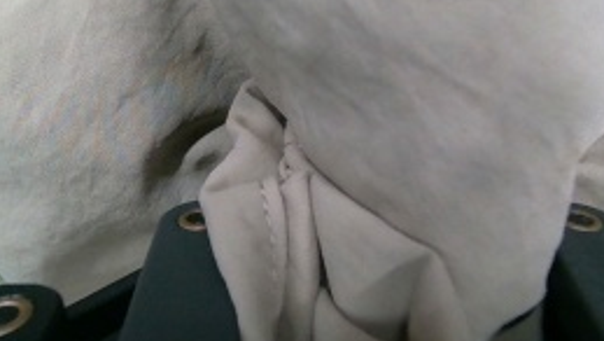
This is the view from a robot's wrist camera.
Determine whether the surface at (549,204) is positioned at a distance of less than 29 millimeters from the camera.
Nope.
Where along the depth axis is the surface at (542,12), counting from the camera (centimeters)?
5.6 centimeters.
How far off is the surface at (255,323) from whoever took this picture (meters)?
0.063 meters.
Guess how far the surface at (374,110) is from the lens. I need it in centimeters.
6.5 centimeters.
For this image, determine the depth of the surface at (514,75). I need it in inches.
2.3 inches.
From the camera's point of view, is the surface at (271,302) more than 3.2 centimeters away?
Yep.
